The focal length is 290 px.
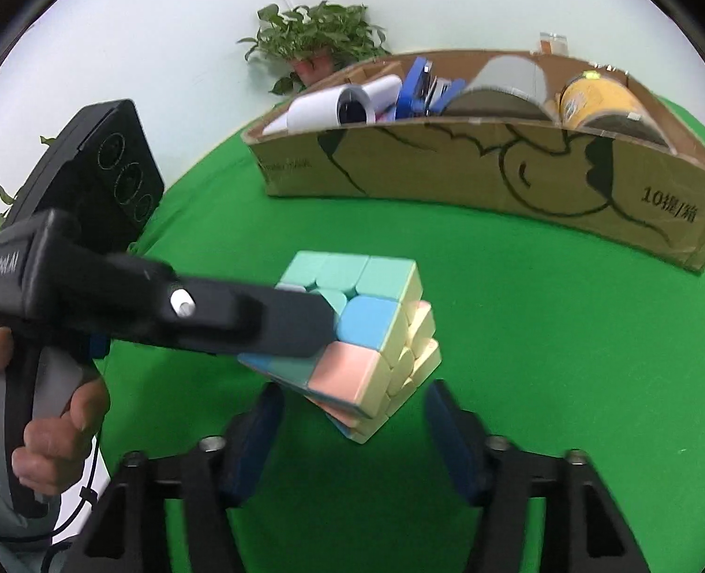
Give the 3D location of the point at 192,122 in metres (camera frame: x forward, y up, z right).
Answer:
(0.668, 0.511, -0.484)

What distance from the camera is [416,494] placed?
0.094 meters

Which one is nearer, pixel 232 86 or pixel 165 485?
pixel 165 485

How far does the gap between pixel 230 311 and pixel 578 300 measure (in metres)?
0.147

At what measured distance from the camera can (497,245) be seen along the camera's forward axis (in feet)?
0.486

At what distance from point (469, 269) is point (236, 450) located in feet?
0.450

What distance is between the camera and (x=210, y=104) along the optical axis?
2.252ft

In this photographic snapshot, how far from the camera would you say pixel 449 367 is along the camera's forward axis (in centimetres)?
12.0

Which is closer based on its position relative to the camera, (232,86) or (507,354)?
(507,354)

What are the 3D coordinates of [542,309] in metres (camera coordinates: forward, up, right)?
(0.115, -0.009, 0.091)

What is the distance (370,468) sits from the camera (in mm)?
107

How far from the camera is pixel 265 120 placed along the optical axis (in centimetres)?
29.5

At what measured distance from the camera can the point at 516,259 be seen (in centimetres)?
13.8

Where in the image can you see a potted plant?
(314, 36)

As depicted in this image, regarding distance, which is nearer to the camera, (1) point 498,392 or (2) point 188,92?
(1) point 498,392

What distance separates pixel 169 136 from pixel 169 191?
0.616ft

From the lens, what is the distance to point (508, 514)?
0.143 ft

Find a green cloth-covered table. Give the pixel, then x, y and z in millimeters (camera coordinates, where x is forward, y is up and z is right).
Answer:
[517, 360], at (107, -31, 72)

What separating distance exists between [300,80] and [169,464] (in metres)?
1.186
